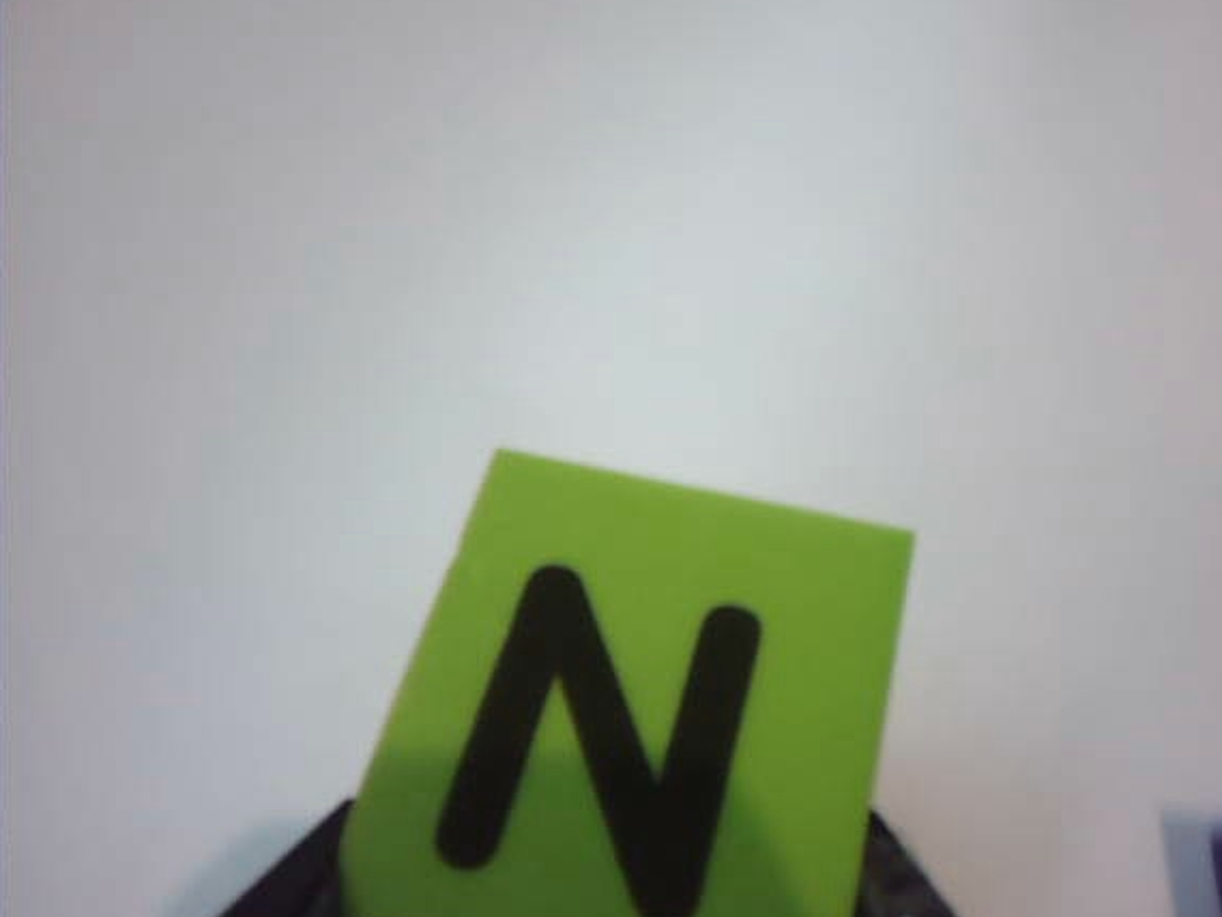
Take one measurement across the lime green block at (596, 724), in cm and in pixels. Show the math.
Actual size: about 4.6 cm
Edge pixels: (401, 687), (872, 777)
Size in pixels = sqrt((872 - 401)^2 + (777 - 687)^2) = 480 px
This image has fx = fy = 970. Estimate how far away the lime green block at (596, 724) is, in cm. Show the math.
Distance from the camera = focal length * actual size / size in pixels = 970 * 4.6 / 480 = 9.3 cm
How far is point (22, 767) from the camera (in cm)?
17.1
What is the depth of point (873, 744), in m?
0.091
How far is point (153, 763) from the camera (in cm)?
17.1
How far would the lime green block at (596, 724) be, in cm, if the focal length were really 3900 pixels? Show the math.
Distance from the camera = focal length * actual size / size in pixels = 3900 * 4.6 / 480 = 37.4 cm
